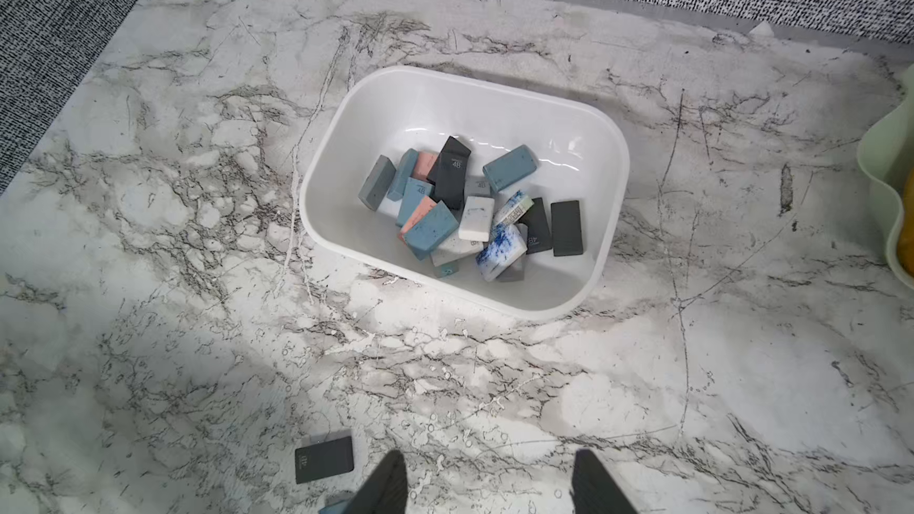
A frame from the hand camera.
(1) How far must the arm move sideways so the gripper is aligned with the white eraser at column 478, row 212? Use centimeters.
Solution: 1.4 left
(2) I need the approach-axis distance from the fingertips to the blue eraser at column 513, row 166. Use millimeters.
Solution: 271
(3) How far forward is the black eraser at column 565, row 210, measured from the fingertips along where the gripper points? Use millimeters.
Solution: 242
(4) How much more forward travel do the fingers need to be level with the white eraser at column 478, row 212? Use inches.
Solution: 9.1
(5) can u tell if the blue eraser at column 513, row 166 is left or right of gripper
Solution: right
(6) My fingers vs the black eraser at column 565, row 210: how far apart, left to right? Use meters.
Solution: 0.063 right
